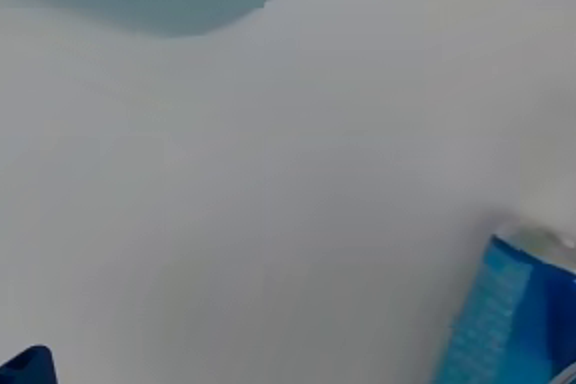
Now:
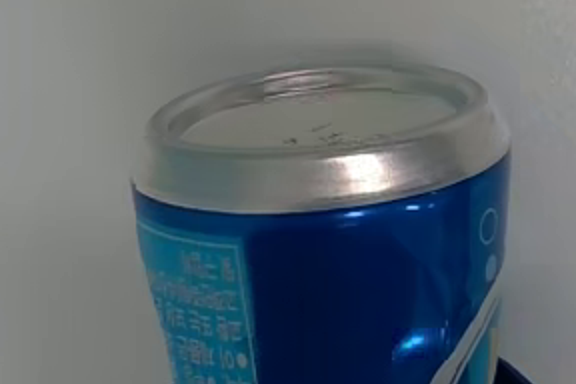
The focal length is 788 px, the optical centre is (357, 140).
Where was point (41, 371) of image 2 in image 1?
[308, 335]
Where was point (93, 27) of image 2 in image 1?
[402, 150]
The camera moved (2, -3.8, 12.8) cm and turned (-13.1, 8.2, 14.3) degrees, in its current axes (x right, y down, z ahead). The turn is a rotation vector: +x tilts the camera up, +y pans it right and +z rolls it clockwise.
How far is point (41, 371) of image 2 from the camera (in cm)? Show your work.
Same point in image 1: (308, 335)
Lens distortion: small
With the camera's turn undone = (308, 335) rotated by (13.1, -8.2, -14.3) degrees = (224, 174)
Disparity in y = 174 - 371 = -197 px
Pixels from centre = 174 - 140 = 34 px
Depth = (focal length · move down - pixels from centre · move ahead) / disparity = (788 · (-3.8) - 34 · 12.8) / (-197) = (-2994.4 - 435.2) / (-197) = -3429.6 / (-197) = 17.4 cm
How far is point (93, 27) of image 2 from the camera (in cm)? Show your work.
Same point in image 1: (402, 150)
Lens distortion: small
With the camera's turn undone = (402, 150) rotated by (13.1, -8.2, -14.3) degrees = (268, -29)
Disparity in x = 268 - 93 = 175 px
Pixels from centre = 268 - 357 = -89 px
Depth = (focal length · move right - pixels from centre · move ahead) / disparity = (788 · 2 - (-89) · 12.8) / 175 = (1576 - (-1139.2)) / 175 = 2715.2 / 175 = 15.5 cm
